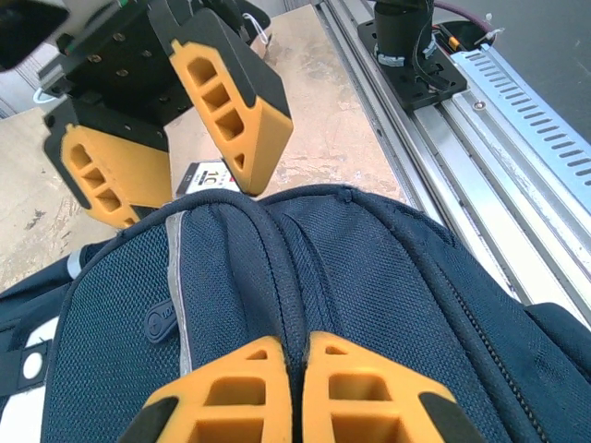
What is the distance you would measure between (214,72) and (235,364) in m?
0.12

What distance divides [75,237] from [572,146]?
1.682ft

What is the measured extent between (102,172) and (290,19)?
1.758 ft

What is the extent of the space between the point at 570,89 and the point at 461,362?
367 millimetres

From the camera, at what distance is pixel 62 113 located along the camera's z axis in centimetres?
16.4

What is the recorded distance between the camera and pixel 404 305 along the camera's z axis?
0.11m

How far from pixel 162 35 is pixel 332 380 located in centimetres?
14.0

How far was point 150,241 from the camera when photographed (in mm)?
138

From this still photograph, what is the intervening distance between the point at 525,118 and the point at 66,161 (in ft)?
1.23

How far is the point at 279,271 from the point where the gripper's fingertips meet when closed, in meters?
0.02

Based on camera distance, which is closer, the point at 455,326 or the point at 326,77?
the point at 455,326

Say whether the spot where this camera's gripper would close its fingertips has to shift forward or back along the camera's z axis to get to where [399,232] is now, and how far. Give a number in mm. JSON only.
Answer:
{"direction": "forward", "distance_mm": 33}

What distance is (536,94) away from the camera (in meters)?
0.35

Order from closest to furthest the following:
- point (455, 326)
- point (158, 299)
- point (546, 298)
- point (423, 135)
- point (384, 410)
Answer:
1. point (384, 410)
2. point (455, 326)
3. point (158, 299)
4. point (546, 298)
5. point (423, 135)

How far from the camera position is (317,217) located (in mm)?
137

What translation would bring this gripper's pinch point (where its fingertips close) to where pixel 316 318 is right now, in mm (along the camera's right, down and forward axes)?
(6, -6, 10)

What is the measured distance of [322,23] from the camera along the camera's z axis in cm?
56.2

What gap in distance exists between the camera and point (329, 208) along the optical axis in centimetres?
14.2

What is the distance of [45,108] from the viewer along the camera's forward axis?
50.5 cm

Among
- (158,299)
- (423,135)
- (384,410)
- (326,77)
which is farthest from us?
(326,77)

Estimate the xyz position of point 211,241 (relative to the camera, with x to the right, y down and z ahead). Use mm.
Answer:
(-28, 8, 125)

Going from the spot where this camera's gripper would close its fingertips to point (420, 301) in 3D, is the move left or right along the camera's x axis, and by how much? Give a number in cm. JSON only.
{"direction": "right", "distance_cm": 3.9}

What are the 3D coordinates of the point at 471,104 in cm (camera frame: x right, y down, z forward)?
(18.4, -11.7, 36.6)

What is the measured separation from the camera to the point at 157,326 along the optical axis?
0.12 metres

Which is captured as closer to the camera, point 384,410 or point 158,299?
point 384,410

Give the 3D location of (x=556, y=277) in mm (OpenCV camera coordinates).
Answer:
(186, 41, 250)

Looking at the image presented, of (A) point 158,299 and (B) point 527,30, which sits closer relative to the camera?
(A) point 158,299
